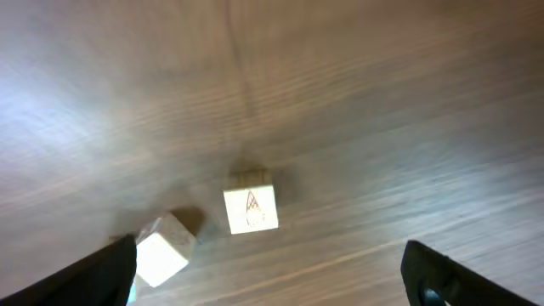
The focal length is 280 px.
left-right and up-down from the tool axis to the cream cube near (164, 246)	Left: 0.066 m, then down: 0.054 m
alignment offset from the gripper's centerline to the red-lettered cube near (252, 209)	Left: 0.011 m, then down: 0.032 m
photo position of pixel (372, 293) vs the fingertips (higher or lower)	Lower
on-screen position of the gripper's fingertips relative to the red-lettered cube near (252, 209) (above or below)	Below
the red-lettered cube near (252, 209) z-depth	0.170 m
